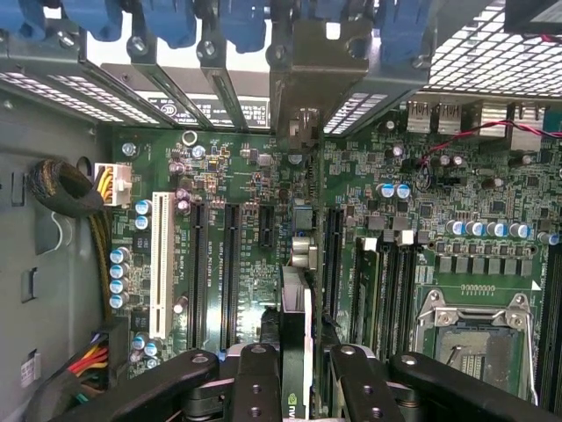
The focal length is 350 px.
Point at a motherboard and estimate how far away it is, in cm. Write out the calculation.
Location: (422, 258)
Opposite edges: (113, 235), (547, 261)
Span in pixels = √((547 − 113)² + (261 − 235)²) = 435 px
True span ≈ 27.4 cm
Depth = focal length × true span / span in pixels = 350 × 27.4 / 435 = 22.0 cm
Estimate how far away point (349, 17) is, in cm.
9.4
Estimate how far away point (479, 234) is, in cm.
20.8
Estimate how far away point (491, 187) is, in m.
0.207
